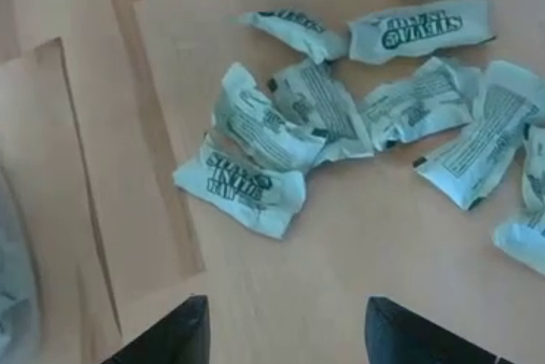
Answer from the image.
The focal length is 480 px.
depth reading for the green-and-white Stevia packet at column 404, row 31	0.202 m
